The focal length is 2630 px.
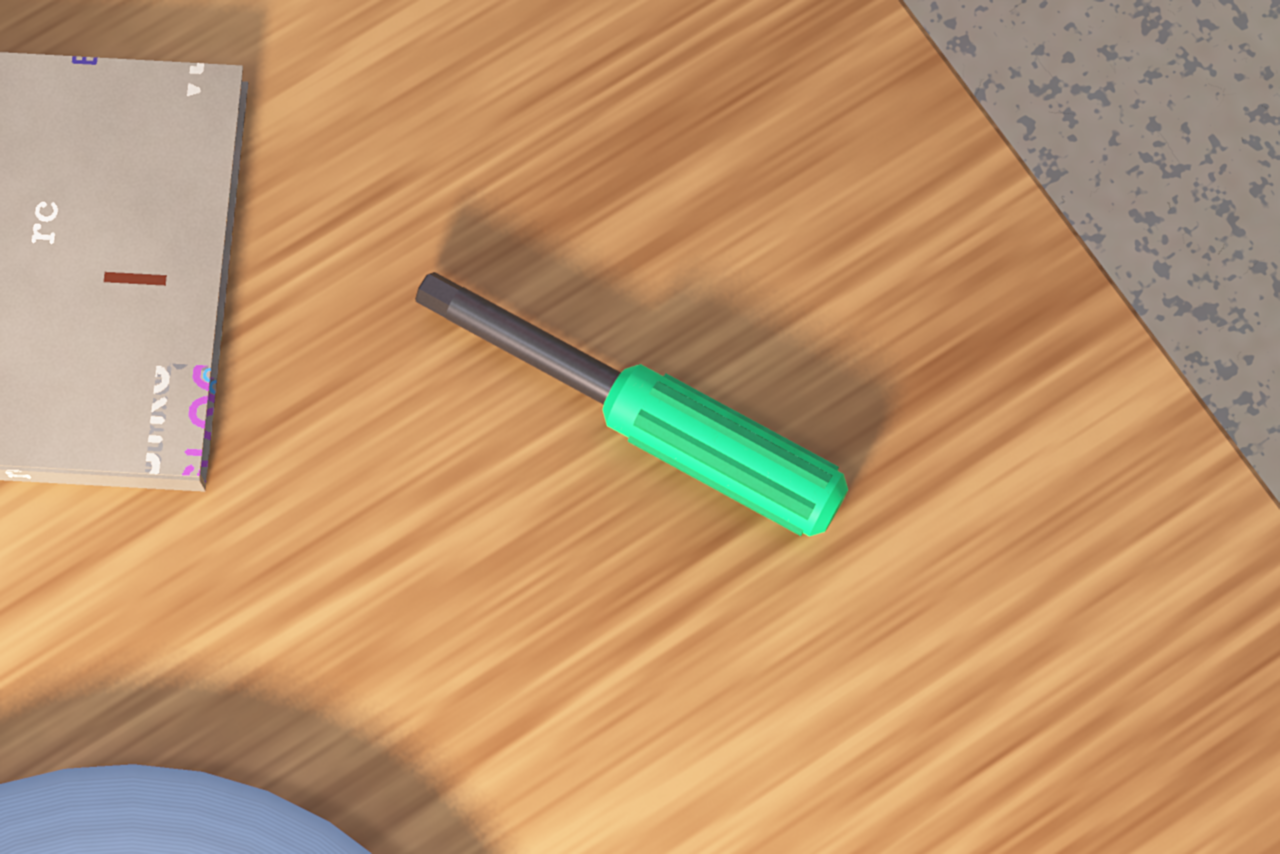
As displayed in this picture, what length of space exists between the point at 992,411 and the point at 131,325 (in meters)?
0.234

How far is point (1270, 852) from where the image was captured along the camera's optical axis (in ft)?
2.242

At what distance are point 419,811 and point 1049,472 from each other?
0.629ft

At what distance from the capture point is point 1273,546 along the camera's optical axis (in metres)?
0.706

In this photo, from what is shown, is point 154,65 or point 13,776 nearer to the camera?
point 13,776

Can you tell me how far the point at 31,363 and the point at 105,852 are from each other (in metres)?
0.133

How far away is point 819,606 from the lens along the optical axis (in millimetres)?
700

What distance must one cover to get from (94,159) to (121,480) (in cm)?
9.1

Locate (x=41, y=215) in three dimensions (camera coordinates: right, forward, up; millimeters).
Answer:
(-163, 717, 58)

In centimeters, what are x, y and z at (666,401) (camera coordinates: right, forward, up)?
(0.7, 69.5, 0.7)

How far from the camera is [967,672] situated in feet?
2.283

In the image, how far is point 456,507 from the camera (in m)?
0.707

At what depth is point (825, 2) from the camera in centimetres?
75.0

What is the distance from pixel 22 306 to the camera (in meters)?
0.709

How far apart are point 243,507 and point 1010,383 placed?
0.691 feet

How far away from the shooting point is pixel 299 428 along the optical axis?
71.3 cm

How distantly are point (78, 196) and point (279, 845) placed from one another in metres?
0.188

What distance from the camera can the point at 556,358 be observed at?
27.70 inches

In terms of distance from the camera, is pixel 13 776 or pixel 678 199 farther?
pixel 678 199

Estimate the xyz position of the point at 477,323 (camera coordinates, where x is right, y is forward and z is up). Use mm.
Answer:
(-44, 707, 28)
